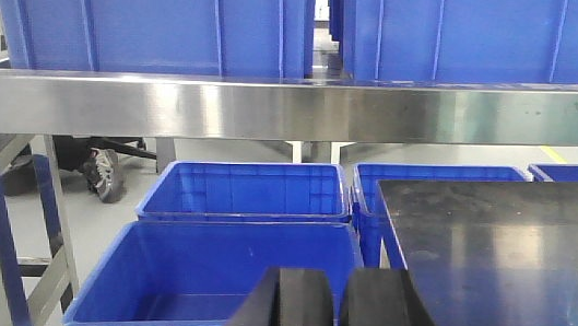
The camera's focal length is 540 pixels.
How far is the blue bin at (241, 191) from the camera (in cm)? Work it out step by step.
Actual size ≈ 45.7 cm
Endpoints: (150, 191), (348, 193)
Apparent size = √((348 - 150)² + (193 - 191)²) = 198 px
Depth = focal length × actual size / apparent size = 540 × 45.7 / 198 = 124.6 cm
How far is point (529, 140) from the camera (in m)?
0.577
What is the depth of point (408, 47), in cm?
59.7
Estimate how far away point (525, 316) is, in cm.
36.5
